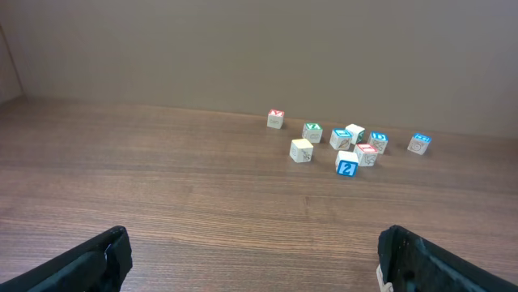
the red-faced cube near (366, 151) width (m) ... 0.035
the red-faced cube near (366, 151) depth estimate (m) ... 0.461
